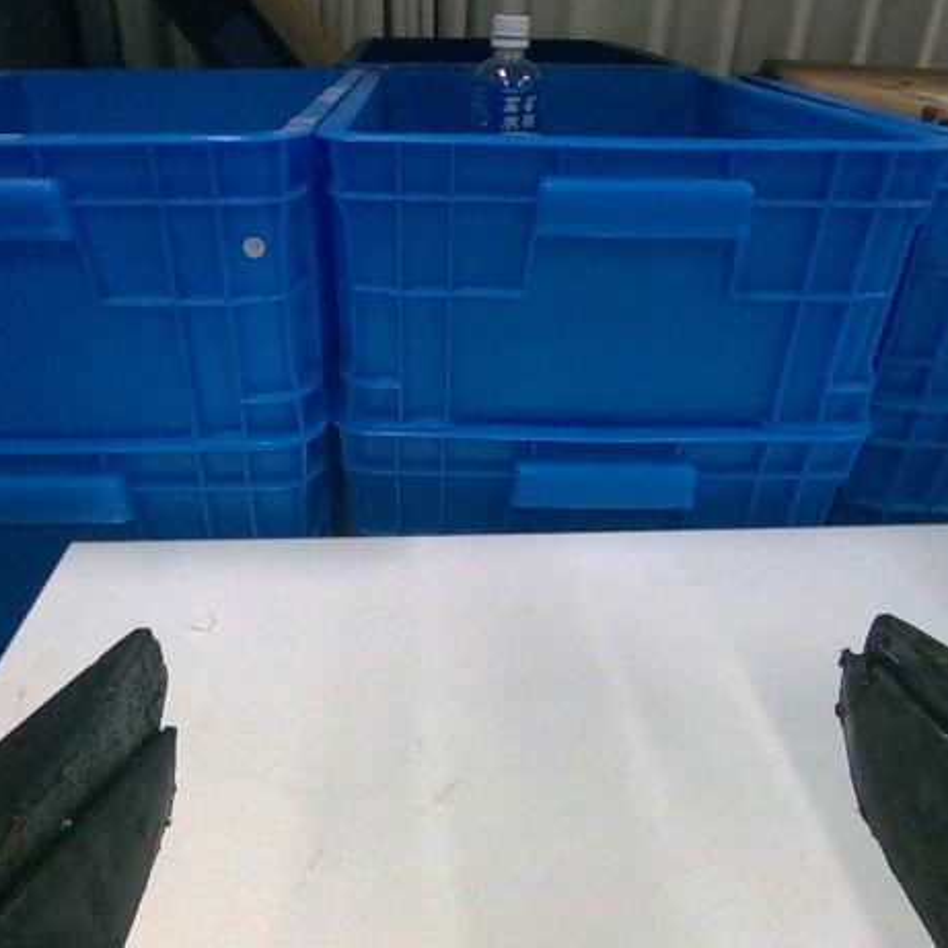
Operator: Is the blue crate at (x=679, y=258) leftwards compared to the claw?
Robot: No.
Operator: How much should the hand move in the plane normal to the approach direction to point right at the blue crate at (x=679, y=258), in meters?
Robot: In the end effector's frame, pointing the fingers straight at the blue crate at (x=679, y=258) calls for a shift of 0.119 m to the right and 0.051 m down.
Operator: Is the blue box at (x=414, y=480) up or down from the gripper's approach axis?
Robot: To aim directly at the blue box at (x=414, y=480), the end effector must shift, in its own frame, down.
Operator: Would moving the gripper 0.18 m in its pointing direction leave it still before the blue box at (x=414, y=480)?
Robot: Yes.
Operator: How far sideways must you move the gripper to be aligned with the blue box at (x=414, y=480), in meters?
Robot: Roughly 0.021 m to the left for the blue box at (x=414, y=480).
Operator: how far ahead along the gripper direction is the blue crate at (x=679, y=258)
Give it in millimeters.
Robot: About 350 mm.
